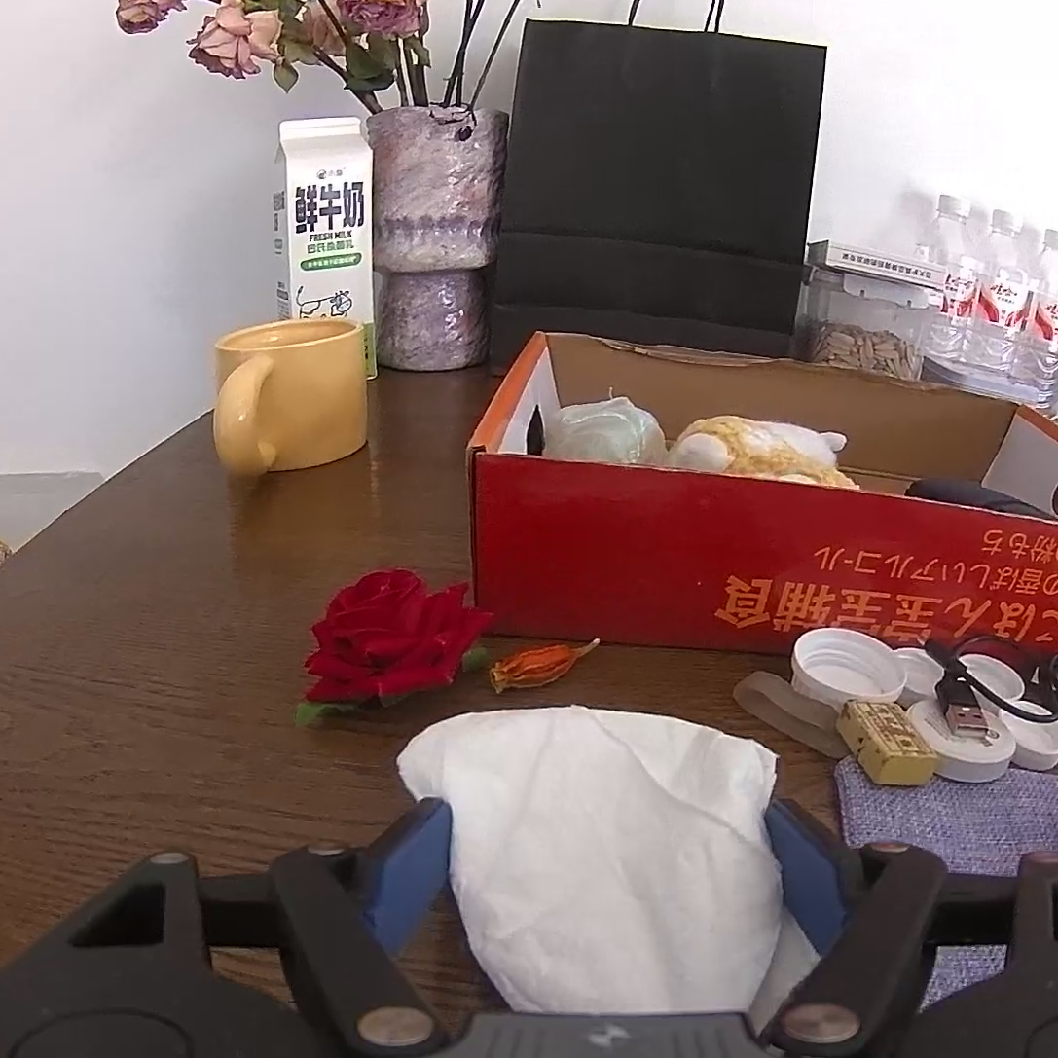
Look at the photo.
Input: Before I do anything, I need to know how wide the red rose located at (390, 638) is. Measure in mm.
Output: About 54 millimeters across.
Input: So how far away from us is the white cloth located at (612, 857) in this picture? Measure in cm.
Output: I'd say 13.9 centimeters.
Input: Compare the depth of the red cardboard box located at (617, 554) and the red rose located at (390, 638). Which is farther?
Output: The red cardboard box, it's more distant.
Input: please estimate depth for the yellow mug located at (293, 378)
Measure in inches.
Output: About 14.1 inches from the camera.
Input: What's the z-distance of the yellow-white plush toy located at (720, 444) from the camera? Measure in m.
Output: Around 0.302 meters.
